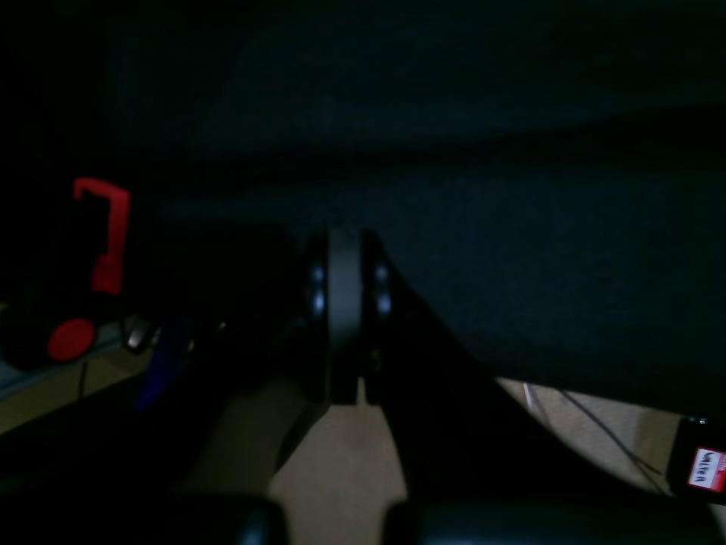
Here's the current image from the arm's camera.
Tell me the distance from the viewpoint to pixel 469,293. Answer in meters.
0.137 meters, roughly.
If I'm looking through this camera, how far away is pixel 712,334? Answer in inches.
About 4.4 inches.
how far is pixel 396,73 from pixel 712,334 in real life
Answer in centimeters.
It comes to 11.6 centimeters.
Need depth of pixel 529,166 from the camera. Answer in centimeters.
About 12.3 centimeters from the camera.
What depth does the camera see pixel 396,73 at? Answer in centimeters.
Depth: 13.3 centimeters.
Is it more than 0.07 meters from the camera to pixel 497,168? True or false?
True
